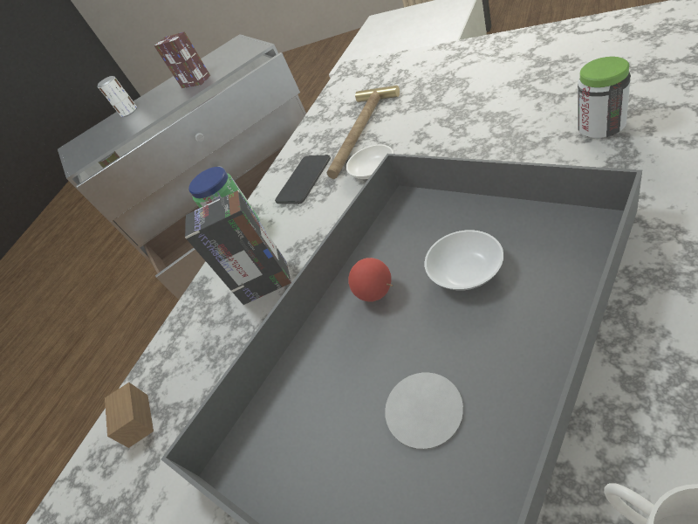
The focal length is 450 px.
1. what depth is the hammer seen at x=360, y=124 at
Maybe 103.9 centimeters.
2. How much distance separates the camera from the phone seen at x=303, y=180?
Maybe 99.2 centimeters.
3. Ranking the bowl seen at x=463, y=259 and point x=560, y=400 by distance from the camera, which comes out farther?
The bowl seen at x=463, y=259 is more distant.
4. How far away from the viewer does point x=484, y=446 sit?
Point x=484, y=446 sits about 50.8 centimeters away.
